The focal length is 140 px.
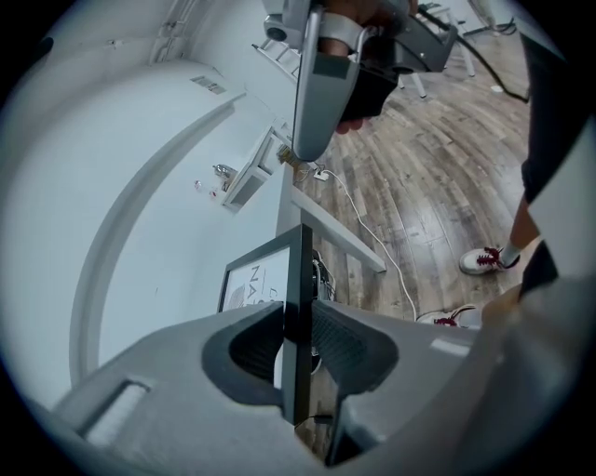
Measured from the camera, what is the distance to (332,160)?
1.460m

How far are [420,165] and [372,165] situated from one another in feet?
1.292

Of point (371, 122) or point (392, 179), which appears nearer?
point (392, 179)

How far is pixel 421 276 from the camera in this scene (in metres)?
0.540

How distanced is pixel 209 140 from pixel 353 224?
68.79 inches

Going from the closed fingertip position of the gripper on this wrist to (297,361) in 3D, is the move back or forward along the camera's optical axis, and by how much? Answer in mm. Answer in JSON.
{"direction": "back", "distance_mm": 22}

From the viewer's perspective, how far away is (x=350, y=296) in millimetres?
777

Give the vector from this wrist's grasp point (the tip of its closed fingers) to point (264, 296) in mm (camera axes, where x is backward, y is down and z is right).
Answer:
(-19, 8, -42)

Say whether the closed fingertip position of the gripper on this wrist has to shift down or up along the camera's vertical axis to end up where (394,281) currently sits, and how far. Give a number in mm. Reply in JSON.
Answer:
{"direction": "down", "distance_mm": 196}

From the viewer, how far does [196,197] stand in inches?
40.29

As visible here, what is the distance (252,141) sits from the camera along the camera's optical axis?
1792mm

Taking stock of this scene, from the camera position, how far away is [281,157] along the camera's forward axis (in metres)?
2.044

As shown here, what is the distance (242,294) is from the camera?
152 mm

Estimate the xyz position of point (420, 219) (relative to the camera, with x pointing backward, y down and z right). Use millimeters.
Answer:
(-628, -77, 665)

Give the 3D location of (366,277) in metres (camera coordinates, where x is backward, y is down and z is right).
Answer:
(-0.753, 0.256, 0.392)

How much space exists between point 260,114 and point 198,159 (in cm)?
195.3

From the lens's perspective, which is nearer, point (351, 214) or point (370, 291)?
point (370, 291)

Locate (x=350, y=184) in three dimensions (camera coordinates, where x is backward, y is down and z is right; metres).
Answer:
(-1.127, -0.425, 0.441)

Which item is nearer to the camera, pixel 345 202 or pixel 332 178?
pixel 345 202

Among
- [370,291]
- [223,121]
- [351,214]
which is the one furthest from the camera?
[223,121]

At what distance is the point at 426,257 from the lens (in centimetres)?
54.8

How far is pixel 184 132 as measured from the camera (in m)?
0.963

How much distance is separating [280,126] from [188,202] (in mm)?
2531

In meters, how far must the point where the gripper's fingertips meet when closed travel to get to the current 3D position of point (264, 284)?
0.051

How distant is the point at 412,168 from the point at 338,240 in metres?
0.851

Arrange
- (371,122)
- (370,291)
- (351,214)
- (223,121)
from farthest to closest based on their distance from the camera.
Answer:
(223,121) → (371,122) → (351,214) → (370,291)

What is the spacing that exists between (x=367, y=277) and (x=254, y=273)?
2.541ft
